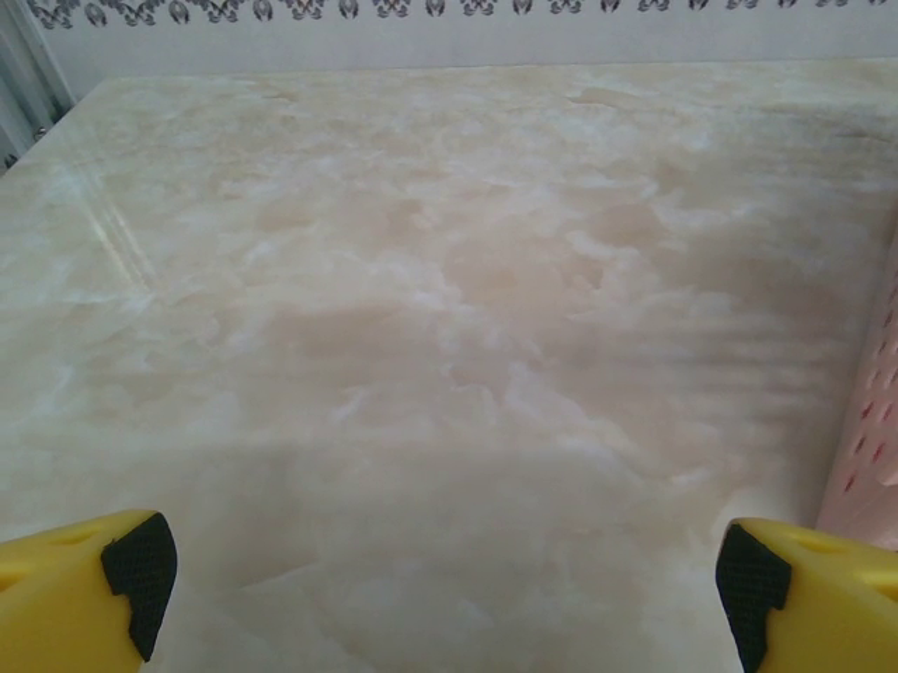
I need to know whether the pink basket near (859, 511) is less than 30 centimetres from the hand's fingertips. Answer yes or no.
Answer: Yes.
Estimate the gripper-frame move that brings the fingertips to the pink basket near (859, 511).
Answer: 10.9 centimetres right, then 3.1 centimetres down, then 4.1 centimetres forward.
